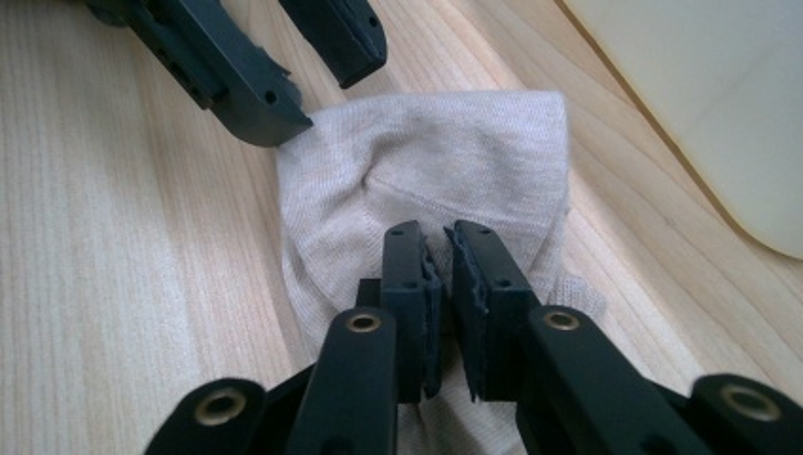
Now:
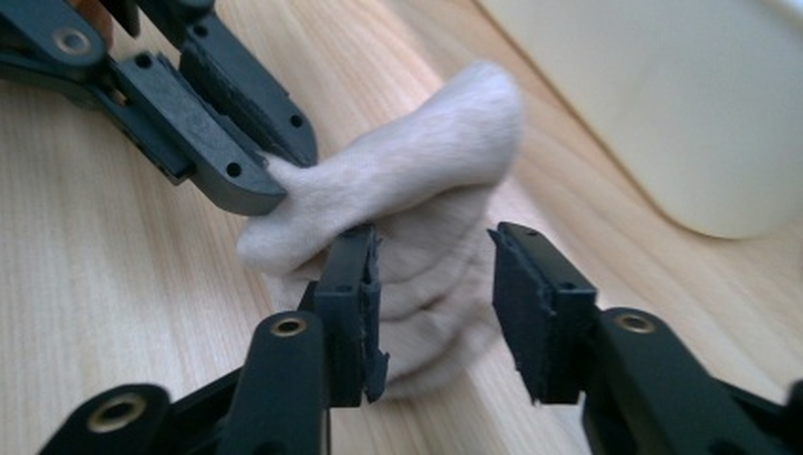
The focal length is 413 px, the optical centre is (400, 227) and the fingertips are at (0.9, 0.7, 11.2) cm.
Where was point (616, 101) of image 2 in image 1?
[702, 97]
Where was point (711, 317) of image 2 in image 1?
[788, 346]
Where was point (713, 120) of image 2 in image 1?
out of view
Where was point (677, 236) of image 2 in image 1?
[752, 252]
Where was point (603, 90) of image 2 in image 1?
[687, 83]
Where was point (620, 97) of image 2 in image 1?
[708, 93]
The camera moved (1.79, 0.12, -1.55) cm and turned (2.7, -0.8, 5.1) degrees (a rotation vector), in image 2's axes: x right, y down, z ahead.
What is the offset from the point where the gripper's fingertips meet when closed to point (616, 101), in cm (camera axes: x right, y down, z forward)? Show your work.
Same point in image 1: (702, 97)
Lens distortion: small
Corrected for the turn = (702, 97) rotated by (-2.7, 0.8, -5.1) degrees = (694, 91)
Shift in x = 694 - 616 = 78 px
Pixels from centre = 694 - 400 = 294 px
Depth = (focal length * move right - pixels from centre * move ahead) / shift = (413 * 1.79 - 294 * (-1.55)) / 78 = (739.27 - (-455.7)) / 78 = 1194.97 / 78 = 15.3 cm
Right of the camera = (x - centre x) * depth / focal length = (616 - 400) * 15.3 / 413 = 8.0 cm
Down from the camera = (y - centre y) * depth / focal length = (101 - 227) * 15.3 / 413 = -4.7 cm
From the fingertips = (right, down, depth) - fingertips = (8.0, -4.7, 15.3) - (0.9, 0.7, 11.2) = (7.1, -5.4, 4.1) cm
Between the fingers? no
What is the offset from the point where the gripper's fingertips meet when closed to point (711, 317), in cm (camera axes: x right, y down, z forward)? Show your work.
Same point in image 1: (788, 346)
Lens distortion: small
Corrected for the turn = (788, 346) rotated by (-2.7, 0.8, -5.1) degrees = (814, 333)
Shift in x = 814 - 711 = 103 px
Pixels from centre = 814 - 400 = 414 px
Depth = (focal length * move right - pixels from centre * move ahead) / shift = (413 * 1.79 - 414 * (-1.55)) / 103 = (739.27 - (-641.7)) / 103 = 1380.97 / 103 = 13.4 cm
Right of the camera = (x - centre x) * depth / focal length = (711 - 400) * 13.4 / 413 = 10.1 cm
Down from the camera = (y - centre y) * depth / focal length = (317 - 227) * 13.4 / 413 = 2.9 cm
From the fingertips = (right, down, depth) - fingertips = (10.1, 2.9, 13.4) - (0.9, 0.7, 11.2) = (9.2, 2.2, 2.2) cm
Between the fingers? no
